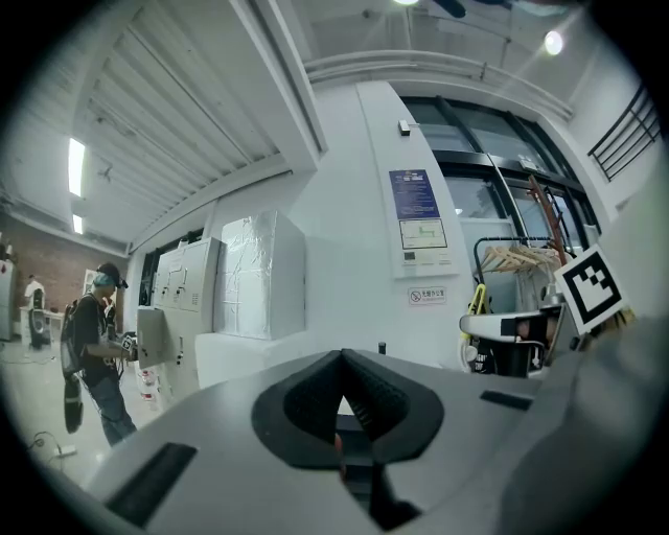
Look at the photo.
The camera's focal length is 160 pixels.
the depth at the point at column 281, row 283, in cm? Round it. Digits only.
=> 80
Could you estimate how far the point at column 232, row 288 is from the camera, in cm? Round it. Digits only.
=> 77
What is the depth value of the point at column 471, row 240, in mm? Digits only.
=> 1122
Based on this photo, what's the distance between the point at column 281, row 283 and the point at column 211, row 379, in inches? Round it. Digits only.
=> 24
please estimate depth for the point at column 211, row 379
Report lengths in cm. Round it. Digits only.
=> 54
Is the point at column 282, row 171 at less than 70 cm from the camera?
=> no
